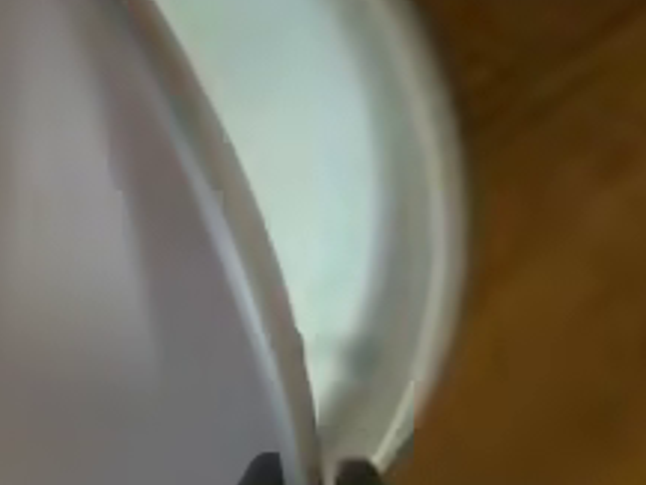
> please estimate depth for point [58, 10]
102 mm
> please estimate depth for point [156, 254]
109 mm
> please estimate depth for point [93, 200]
110 mm
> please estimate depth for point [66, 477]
123 mm
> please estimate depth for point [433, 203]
228 mm
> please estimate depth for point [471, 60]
224 mm
